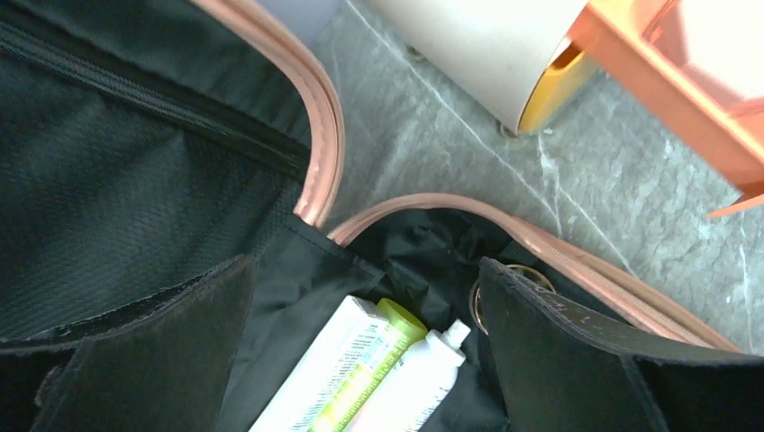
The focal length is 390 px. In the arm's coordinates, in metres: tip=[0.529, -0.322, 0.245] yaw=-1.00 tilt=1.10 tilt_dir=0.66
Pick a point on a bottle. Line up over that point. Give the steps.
Bottle: pixel (412, 391)
Where the gripper would land: (412, 283)
Gap right in the image ≈ 0.003 m
Gap up in the image ≈ -0.081 m
Image right, in the arm's axes = (cos(yaw), sin(yaw)) = (cos(-1.00), sin(-1.00)) = (0.540, -0.841)
Image up, in the arm's axes = (-sin(yaw), cos(yaw)) = (0.841, 0.540)
Move = gap right × image right + gap up × image up = 0.003 × (0.540, -0.841) + (-0.081) × (0.841, 0.540) = (-0.067, -0.046) m
New position = tip + move = (0.529, -0.322) + (-0.067, -0.046) = (0.462, -0.368) m
Length of the move = √((-0.067)² + (-0.046)²) = 0.081 m
Already lined up (within 0.02 m)? 0.081 ≥ 0.02, so no
